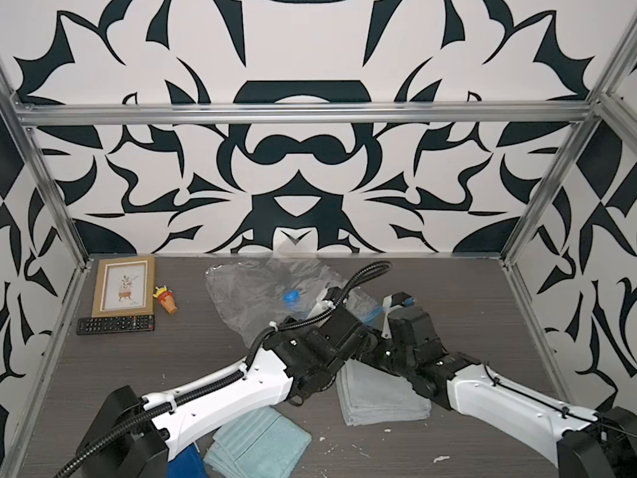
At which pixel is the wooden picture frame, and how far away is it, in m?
(125, 285), 1.145 m
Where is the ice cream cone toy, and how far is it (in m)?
(162, 293), 1.102 m
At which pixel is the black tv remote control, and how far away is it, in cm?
(84, 325), 105.1 cm
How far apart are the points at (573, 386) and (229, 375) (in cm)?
90.1
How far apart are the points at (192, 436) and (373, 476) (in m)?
0.516
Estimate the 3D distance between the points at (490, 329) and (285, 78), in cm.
74.3
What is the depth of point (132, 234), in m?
1.214
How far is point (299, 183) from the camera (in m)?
1.097
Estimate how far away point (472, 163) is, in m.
1.062
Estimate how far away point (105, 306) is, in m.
1.091
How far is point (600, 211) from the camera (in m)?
0.935
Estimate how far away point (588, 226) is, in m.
0.968
